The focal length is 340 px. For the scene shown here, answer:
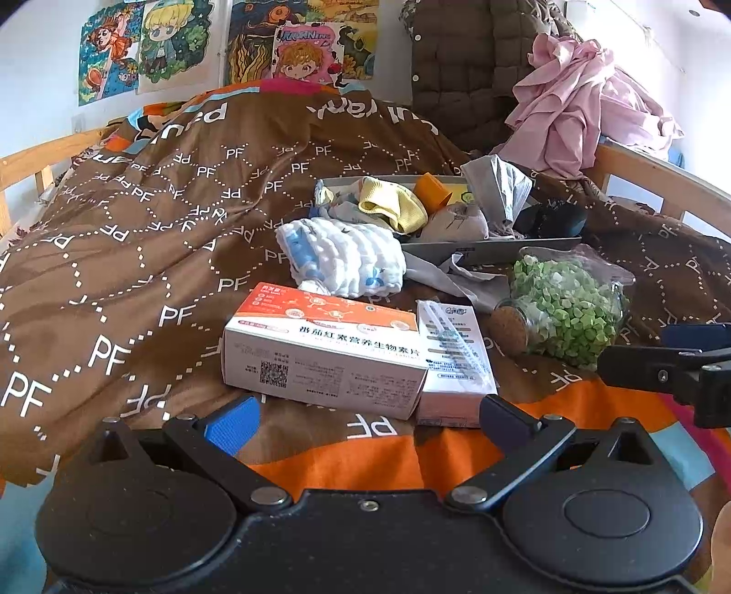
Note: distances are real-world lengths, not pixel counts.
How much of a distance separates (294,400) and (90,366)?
6.06 inches

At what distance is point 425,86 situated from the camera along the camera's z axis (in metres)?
0.834

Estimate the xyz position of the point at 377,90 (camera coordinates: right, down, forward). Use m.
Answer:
(0.026, -0.834, 1.066)

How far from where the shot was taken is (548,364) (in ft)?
0.917

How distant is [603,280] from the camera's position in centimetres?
30.1

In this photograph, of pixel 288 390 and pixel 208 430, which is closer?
pixel 208 430

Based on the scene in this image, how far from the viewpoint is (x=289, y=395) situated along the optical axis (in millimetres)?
216

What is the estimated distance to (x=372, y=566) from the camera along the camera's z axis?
43 mm

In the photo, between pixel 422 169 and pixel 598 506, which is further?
pixel 422 169

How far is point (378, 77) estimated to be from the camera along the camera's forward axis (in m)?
1.038

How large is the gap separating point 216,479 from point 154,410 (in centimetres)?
14.0

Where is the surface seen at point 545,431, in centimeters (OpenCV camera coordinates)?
(5.1, 3.3, 8.6)

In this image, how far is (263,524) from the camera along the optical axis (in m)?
0.051

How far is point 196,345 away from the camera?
0.789 ft

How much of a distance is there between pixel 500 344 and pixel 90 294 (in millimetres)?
368

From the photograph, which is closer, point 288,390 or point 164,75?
point 288,390

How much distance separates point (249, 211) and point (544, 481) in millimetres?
513

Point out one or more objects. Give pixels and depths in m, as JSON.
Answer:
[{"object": "grey tray", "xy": [484, 250], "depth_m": 0.390}, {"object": "pink garment", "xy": [580, 101], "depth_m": 0.502}, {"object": "grey-white cloth", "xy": [452, 274], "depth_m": 0.348}, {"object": "smaller white box", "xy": [457, 361], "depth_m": 0.241}, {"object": "black cloth", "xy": [551, 220], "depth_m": 0.437}, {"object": "orange-white box", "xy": [325, 354], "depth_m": 0.202}]
